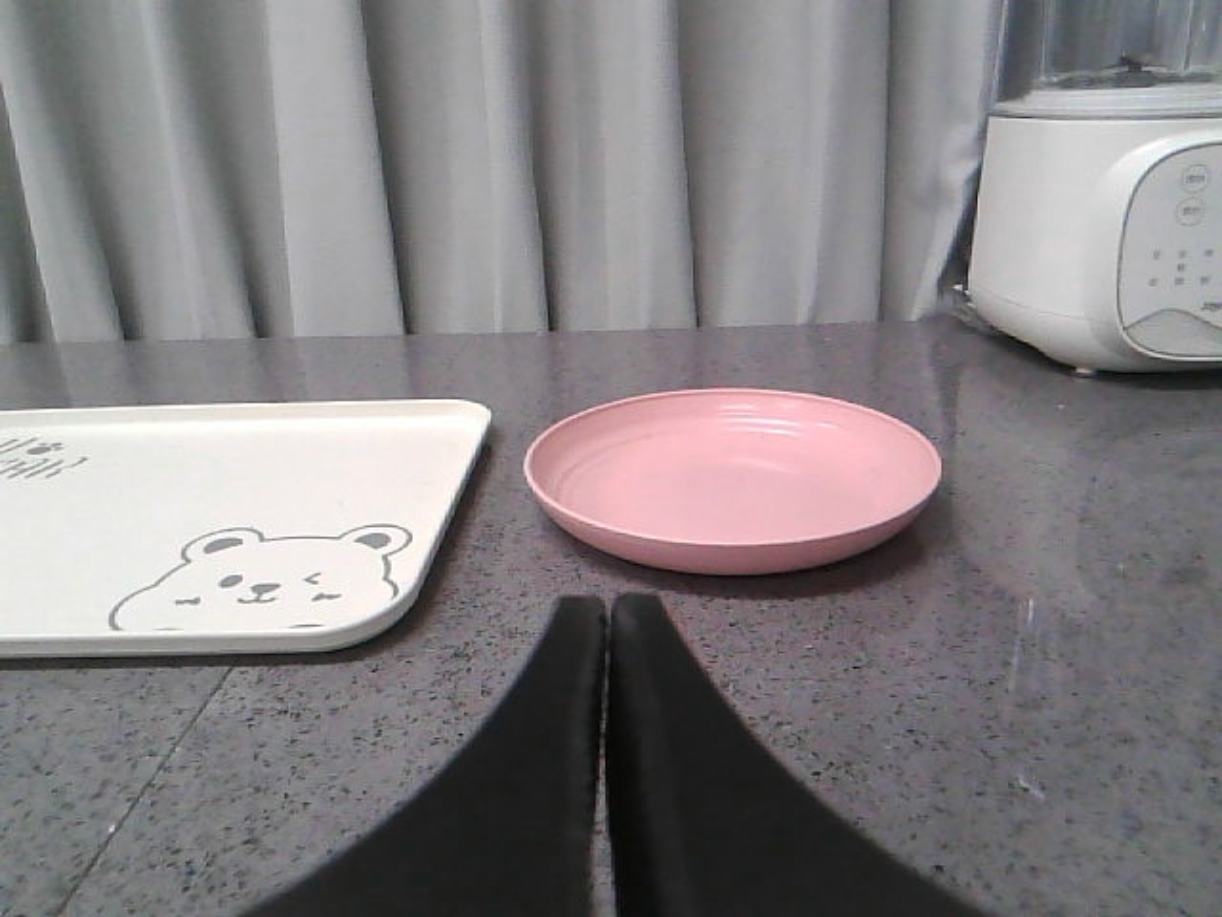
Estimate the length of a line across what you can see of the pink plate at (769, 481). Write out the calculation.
Physical span ≈ 18.9 cm
Endpoints: (527, 481), (940, 481)
Apparent span = 940 − 527 = 413 px
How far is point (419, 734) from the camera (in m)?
0.315
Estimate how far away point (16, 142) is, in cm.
78.5
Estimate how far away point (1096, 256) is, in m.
0.587
